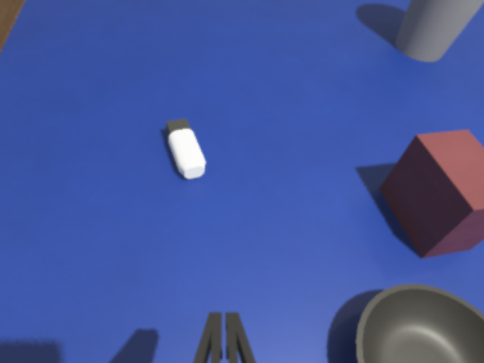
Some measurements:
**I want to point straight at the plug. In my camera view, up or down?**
Up.

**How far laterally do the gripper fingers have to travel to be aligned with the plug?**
Left 2.5 cm.

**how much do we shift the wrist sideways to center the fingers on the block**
Right 12.8 cm.

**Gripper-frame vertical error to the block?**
Up 1.3 cm.

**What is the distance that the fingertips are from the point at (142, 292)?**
9.7 cm.

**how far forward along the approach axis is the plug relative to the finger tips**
14.8 cm.

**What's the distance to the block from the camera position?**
20.9 cm.

